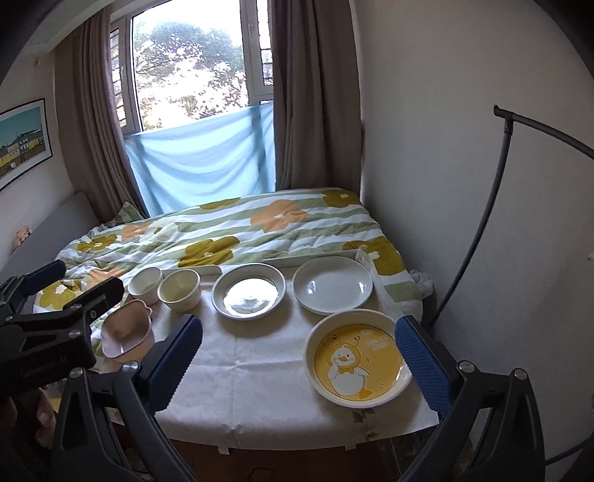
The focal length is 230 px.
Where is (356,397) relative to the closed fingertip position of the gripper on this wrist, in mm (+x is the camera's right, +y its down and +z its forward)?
(92, 196, 173)

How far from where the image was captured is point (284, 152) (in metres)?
1.336

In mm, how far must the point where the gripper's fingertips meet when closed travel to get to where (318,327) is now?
275

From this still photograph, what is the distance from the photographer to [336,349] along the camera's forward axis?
1.234ft

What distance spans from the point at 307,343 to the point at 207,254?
0.732m

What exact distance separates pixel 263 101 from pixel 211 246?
1052 mm

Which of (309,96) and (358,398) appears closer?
(358,398)

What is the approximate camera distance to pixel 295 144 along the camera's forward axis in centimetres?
127.9

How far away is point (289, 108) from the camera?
116.5cm

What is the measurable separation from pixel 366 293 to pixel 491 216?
1.454 ft

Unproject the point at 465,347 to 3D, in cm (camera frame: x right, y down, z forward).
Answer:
(60.1, 34.4, 60.3)

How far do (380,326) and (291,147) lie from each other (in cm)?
120.8

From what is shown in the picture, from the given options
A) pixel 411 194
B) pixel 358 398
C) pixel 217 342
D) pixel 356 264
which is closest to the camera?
pixel 358 398

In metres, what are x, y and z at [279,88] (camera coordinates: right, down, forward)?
(-0.110, -0.969, 1.084)

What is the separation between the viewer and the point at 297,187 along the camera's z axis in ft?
4.815

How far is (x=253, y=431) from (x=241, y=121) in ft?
5.243

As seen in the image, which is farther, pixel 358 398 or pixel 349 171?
pixel 349 171

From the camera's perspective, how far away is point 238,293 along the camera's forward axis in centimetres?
51.9

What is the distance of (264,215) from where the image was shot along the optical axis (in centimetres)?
116.3

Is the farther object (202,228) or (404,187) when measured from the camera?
(202,228)

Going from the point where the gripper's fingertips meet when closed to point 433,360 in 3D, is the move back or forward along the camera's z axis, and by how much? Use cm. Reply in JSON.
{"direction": "back", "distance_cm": 5.9}

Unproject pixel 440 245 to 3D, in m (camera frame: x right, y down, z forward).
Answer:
(0.539, -0.025, 0.746)

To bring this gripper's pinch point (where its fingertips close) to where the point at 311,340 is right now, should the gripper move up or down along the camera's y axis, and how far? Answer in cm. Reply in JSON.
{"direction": "down", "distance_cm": 11.5}

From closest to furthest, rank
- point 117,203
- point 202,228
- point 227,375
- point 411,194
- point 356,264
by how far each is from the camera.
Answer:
point 227,375 → point 356,264 → point 411,194 → point 202,228 → point 117,203

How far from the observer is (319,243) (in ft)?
3.171

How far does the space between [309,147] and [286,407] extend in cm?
137.9

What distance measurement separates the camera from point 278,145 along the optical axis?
1301mm
